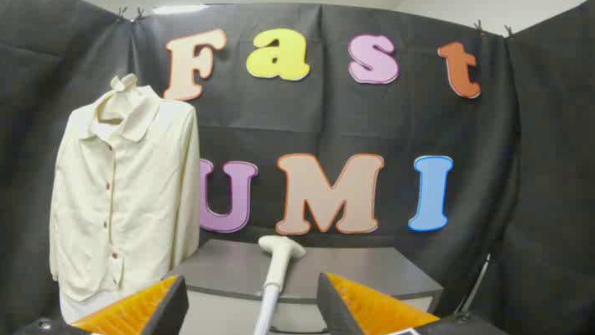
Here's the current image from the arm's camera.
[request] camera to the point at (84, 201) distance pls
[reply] It's roughly 48.8 centimeters from the lens.
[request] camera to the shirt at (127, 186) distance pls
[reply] It's roughly 49.4 centimeters from the lens.
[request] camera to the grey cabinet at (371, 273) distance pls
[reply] It's roughly 51.8 centimeters from the lens.
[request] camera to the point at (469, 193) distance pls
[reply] It's roughly 85.0 centimeters from the lens.
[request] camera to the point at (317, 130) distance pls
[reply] It's roughly 88.2 centimeters from the lens.
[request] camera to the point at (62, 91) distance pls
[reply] It's roughly 65.3 centimeters from the lens.
